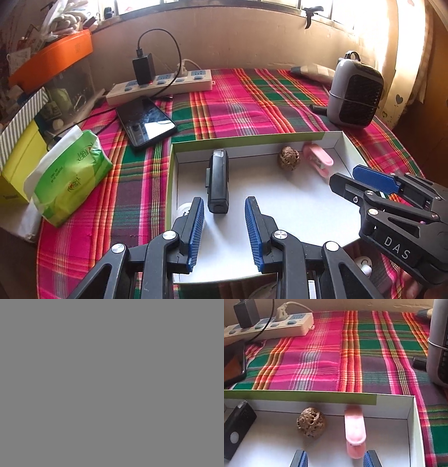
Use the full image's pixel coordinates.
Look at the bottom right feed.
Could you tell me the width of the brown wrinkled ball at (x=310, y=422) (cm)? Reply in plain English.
To fit around the brown wrinkled ball at (x=310, y=422), the fingers should spread 2.8 centimetres.
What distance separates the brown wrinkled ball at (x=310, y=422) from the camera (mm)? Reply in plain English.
The distance between the lens and the brown wrinkled ball at (x=310, y=422) is 176 millimetres.
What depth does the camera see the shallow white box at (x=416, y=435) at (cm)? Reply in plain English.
Seen from the camera, the shallow white box at (x=416, y=435) lies at a depth of 15.2 centimetres.
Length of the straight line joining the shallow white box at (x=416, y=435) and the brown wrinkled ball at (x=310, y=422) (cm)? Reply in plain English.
From the shallow white box at (x=416, y=435) to the brown wrinkled ball at (x=310, y=422) it is 9.7 centimetres.
